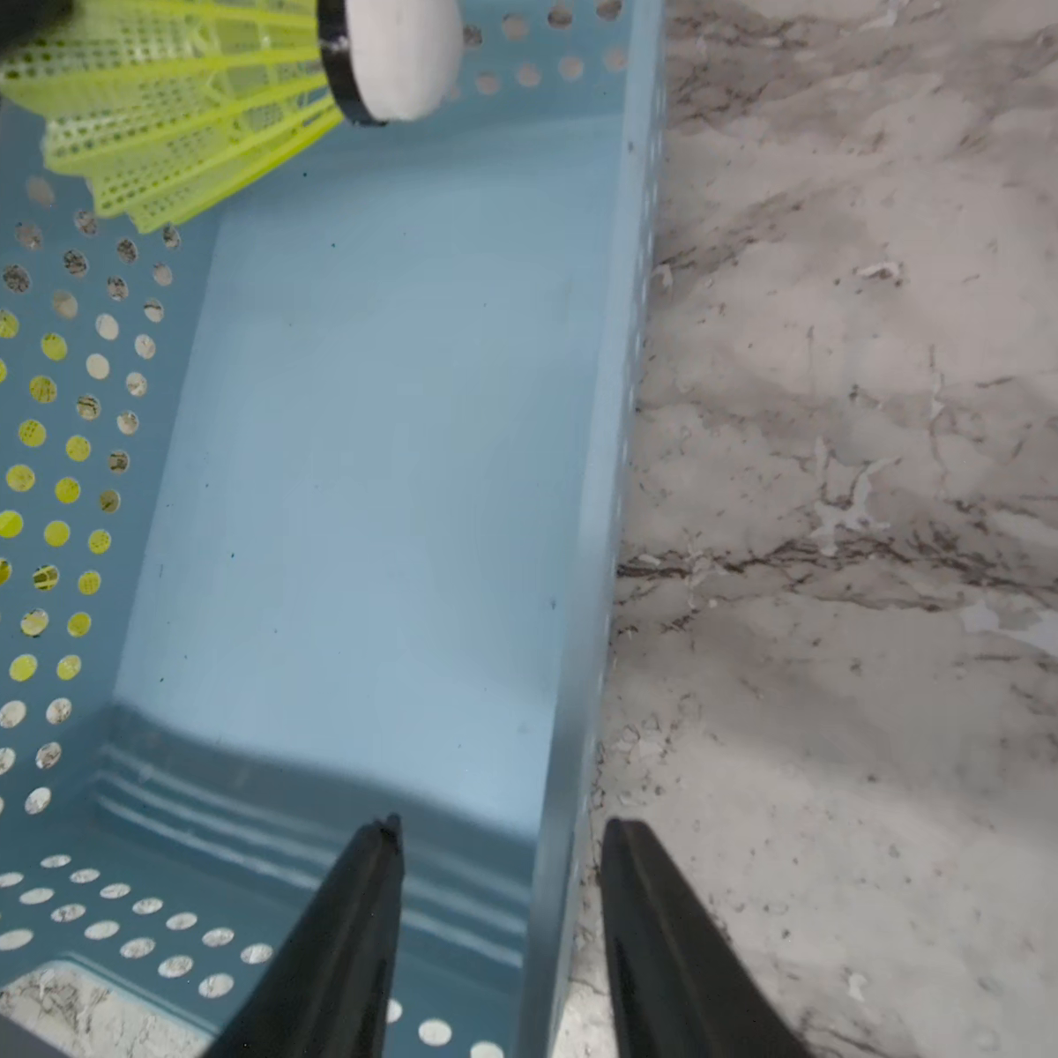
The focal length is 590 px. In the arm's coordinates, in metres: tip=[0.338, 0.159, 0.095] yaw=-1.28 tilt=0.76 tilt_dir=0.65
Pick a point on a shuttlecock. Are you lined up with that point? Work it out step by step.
Shuttlecock: pixel (183, 93)
Spot straight below the gripper: (581, 781)
Offset right in the image ≈ -0.050 m
Offset up in the image ≈ 0.125 m
Image right, in the arm's axes = (cos(yaw), sin(yaw)) = (cos(-1.28), sin(-1.28)) = (0.287, -0.958)
Image up, in the arm's axes = (-sin(yaw), cos(yaw)) = (0.958, 0.287)
Move = offset right × image right + offset up × image up = -0.050 × (0.287, -0.958) + 0.125 × (0.958, 0.287) = (0.105, 0.084) m
New position = tip + move = (0.338, 0.159) + (0.105, 0.084) = (0.443, 0.243) m
Length of the move = √(0.105² + 0.084²) = 0.134 m
Lined up (within 0.02 m)? 0.134 ≥ 0.02, so no
